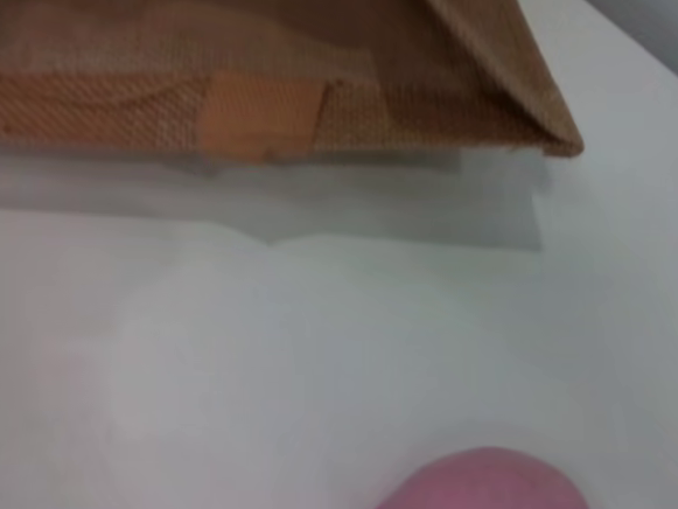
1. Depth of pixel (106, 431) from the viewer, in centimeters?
Roughly 22.9 centimeters.
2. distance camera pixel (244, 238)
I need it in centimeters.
Close to 26.5 centimeters.
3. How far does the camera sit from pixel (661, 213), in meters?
About 0.303 meters from the camera.
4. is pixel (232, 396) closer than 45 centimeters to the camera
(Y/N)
Y
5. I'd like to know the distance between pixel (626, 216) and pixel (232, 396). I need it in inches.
roughly 7.1 inches
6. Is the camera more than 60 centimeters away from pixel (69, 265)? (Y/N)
N
